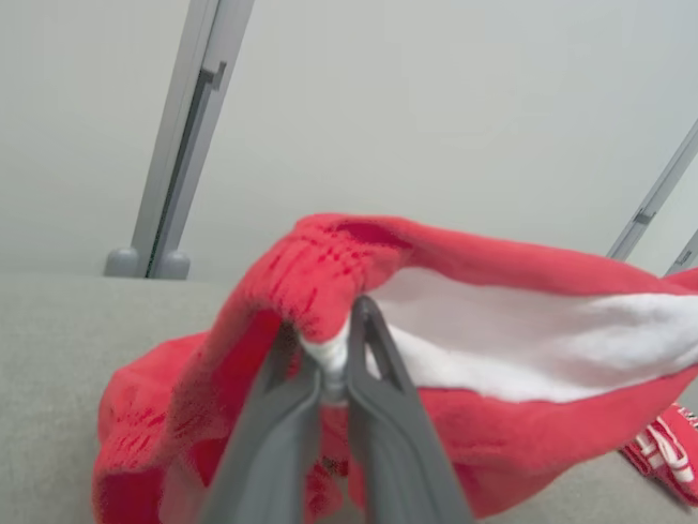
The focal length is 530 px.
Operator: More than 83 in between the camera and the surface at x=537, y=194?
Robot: No.
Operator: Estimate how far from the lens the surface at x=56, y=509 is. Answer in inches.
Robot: Roughly 8.6 in from the viewpoint.
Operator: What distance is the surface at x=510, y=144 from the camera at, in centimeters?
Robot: Its depth is about 91.4 cm.
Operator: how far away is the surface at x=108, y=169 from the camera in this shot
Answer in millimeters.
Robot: The depth is 623 mm.
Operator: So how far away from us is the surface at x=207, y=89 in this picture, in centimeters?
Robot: It's about 63.8 cm away.
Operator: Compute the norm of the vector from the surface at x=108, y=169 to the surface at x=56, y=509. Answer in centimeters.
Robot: About 48.7 cm.
